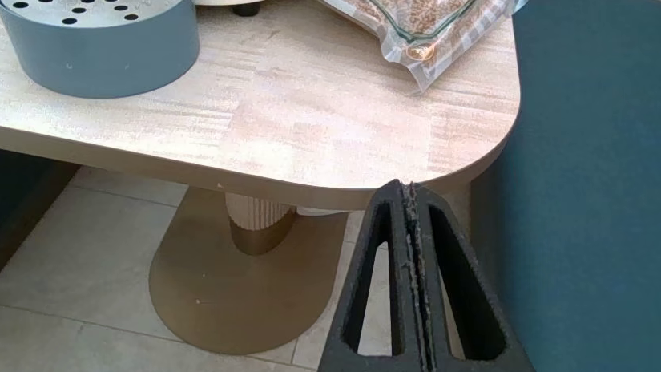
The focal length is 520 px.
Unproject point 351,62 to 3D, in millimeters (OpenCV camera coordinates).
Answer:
(16, -94, 403)

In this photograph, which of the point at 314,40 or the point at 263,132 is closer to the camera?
the point at 263,132

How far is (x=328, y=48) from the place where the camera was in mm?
414

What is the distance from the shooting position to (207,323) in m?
0.999

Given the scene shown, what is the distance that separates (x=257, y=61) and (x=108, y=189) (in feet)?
3.133

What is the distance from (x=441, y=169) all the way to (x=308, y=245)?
0.826m

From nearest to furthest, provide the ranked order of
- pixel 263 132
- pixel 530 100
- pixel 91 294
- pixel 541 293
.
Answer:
1. pixel 263 132
2. pixel 541 293
3. pixel 530 100
4. pixel 91 294

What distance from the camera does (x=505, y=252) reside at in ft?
2.299

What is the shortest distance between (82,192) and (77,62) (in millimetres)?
980

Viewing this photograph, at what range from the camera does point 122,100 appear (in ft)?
1.143

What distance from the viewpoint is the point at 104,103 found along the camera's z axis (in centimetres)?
34.4

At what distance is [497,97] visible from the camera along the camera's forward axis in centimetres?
39.0

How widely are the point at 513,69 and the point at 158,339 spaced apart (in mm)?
833

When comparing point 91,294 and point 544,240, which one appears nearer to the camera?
point 544,240

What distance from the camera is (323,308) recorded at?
3.405ft

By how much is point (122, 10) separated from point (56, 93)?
69 millimetres

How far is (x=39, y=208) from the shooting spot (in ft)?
3.671

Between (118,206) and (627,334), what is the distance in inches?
40.87

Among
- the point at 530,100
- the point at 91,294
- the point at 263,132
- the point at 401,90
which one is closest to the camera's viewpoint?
the point at 263,132

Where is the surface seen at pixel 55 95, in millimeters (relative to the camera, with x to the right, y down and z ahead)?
(-176, -57, 345)

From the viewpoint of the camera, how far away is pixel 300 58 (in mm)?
400

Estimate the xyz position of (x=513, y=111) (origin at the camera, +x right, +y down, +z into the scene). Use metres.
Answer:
(0.136, -0.055, 0.381)
